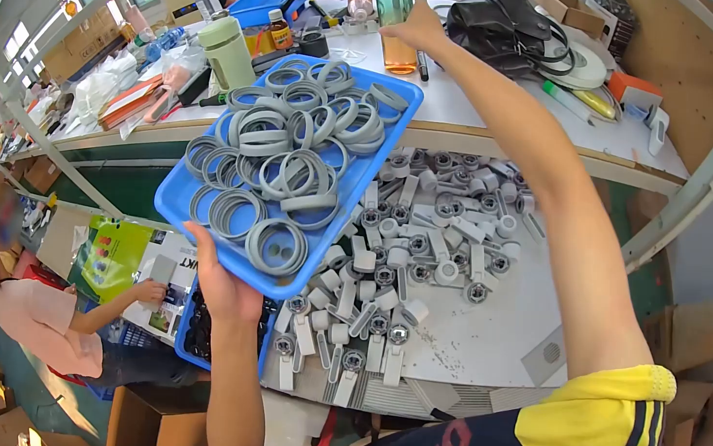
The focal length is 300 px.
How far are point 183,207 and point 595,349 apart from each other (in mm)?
471

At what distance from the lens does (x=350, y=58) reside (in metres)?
0.557

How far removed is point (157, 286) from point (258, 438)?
0.784 meters

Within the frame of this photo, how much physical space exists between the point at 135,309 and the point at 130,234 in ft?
1.210

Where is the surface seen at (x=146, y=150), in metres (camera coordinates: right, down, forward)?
(-1.197, -0.413, 1.366)

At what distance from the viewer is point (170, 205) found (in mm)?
339

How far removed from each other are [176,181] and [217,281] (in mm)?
164

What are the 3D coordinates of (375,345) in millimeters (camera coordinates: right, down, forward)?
(53, 328, 755)

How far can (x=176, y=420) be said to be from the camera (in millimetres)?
839

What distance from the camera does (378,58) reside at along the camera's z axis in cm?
55.9

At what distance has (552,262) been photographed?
24.3 centimetres

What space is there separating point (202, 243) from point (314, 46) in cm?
47.2

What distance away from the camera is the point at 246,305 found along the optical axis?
310 millimetres

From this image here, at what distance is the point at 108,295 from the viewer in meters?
0.971

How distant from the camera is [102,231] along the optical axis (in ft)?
3.591

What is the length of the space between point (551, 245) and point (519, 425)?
17.1cm

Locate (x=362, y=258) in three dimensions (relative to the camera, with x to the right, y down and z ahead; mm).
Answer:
(17, 99, 843)

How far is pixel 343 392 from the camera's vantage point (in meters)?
0.721
